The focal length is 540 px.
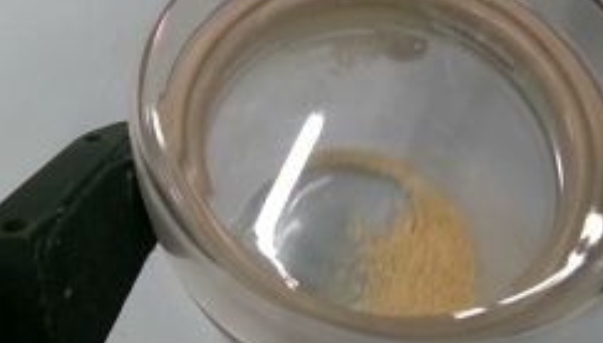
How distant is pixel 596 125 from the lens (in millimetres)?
78

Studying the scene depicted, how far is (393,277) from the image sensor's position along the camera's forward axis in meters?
0.170

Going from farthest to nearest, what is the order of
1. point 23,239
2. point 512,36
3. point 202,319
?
point 202,319 > point 512,36 > point 23,239

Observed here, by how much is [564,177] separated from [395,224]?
0.102 m

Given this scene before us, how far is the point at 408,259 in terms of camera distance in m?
0.172

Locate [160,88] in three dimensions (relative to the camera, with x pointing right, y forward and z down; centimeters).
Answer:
(-2.1, 8.0, -1.2)

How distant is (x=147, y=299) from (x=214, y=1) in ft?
0.380

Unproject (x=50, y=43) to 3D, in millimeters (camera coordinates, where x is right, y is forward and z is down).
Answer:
(-97, 210, -50)

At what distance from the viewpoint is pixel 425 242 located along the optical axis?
0.174 m

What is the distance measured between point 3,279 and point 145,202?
0.88 inches

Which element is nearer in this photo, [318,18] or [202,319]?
[318,18]

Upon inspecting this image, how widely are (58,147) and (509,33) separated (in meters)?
0.161

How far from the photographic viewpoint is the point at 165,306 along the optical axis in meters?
0.172

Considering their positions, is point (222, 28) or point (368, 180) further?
point (368, 180)

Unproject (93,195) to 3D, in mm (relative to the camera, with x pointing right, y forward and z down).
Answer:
(-29, 76, 3)

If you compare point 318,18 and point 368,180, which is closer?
point 318,18

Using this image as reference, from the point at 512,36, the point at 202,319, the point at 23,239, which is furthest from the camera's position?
the point at 202,319

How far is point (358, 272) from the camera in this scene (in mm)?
172

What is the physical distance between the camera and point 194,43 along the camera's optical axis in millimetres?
82

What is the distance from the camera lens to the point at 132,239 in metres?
0.087

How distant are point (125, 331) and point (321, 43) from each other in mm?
117

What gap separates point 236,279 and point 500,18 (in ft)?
0.194

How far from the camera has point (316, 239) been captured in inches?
6.99
